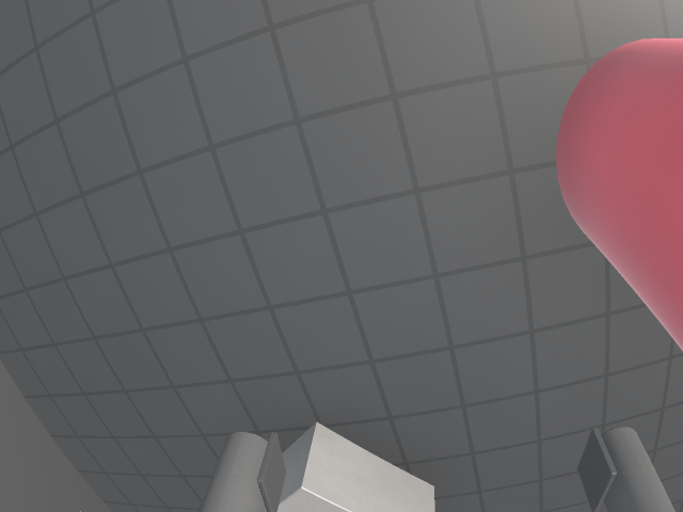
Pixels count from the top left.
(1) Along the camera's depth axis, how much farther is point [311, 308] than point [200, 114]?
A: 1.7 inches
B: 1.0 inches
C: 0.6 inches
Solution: B
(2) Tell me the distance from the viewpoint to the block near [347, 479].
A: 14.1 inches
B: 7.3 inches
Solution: B
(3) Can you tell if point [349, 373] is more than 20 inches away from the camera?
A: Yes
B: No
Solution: B
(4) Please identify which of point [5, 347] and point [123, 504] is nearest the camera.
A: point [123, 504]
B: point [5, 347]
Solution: B
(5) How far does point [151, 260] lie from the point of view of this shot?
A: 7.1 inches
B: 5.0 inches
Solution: A
